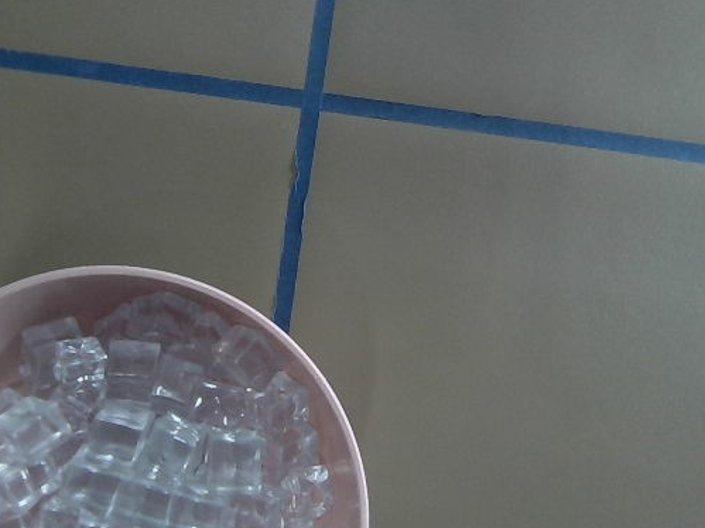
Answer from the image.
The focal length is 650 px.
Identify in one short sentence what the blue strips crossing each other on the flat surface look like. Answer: They look like strips of blue masking tape.
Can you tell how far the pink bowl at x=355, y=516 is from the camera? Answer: about 10.9 in
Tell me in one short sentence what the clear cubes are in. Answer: The clear cubes are in a pink bowl.
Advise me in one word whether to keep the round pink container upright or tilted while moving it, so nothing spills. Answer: Upright
